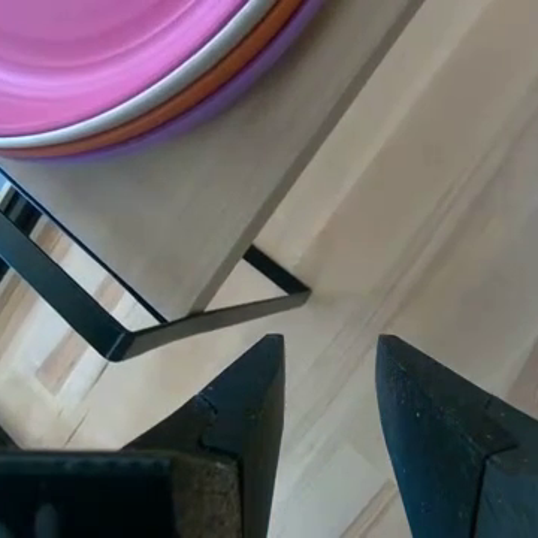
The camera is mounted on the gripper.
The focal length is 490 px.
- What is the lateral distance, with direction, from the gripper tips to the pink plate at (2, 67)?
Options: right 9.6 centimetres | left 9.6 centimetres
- left 9.6 centimetres
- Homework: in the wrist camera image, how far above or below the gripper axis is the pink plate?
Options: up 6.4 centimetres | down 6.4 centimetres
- up 6.4 centimetres
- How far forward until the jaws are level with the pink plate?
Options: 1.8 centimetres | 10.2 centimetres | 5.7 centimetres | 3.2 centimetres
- 5.7 centimetres
